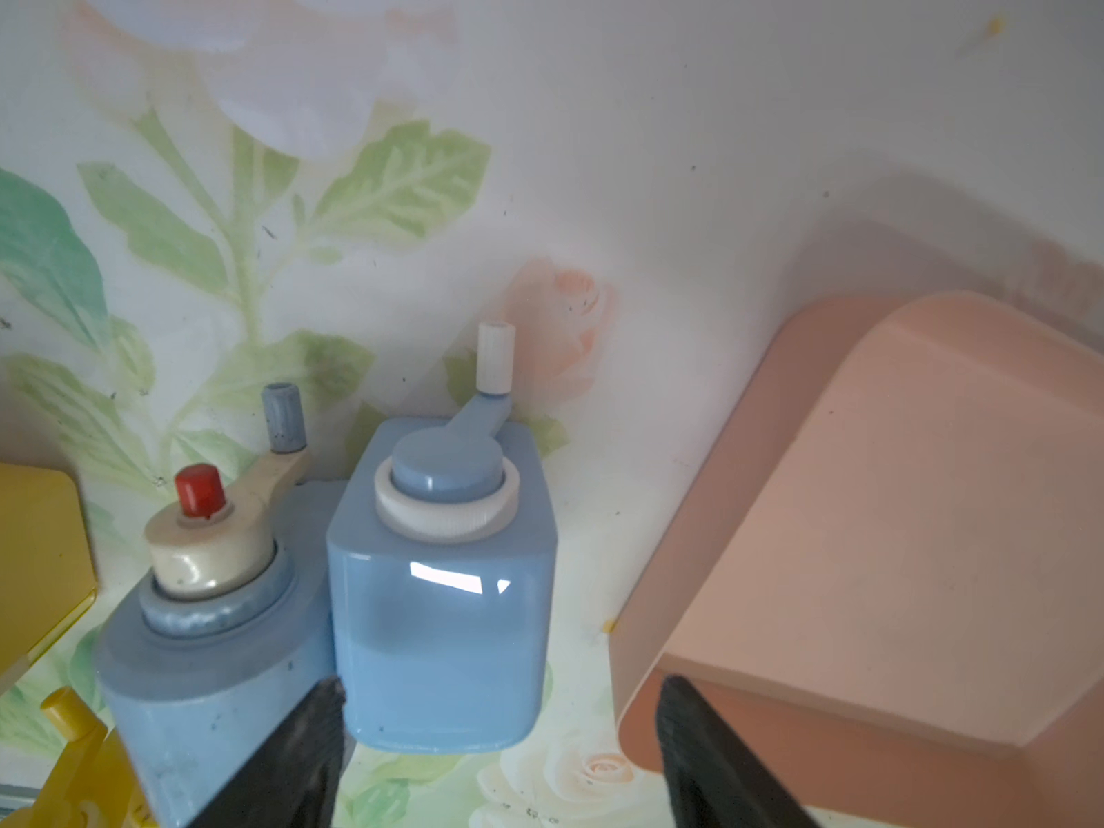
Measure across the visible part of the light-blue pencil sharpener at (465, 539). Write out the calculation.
Real size: about 5.2 cm
Opposite edges: (327, 550), (556, 532)
Size in pixels = sqrt((556 - 327)^2 + (550 - 532)^2) = 230 px
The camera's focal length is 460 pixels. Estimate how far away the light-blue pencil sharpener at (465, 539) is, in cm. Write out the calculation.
Distance from the camera = focal length * real size / size in pixels = 460 * 5.2 / 230 = 10.4 cm
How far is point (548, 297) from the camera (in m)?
0.156
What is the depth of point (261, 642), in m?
0.106
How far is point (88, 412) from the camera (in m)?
0.165
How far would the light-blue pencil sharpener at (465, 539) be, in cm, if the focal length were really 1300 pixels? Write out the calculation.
Distance from the camera = focal length * real size / size in pixels = 1300 * 5.2 / 230 = 29.4 cm
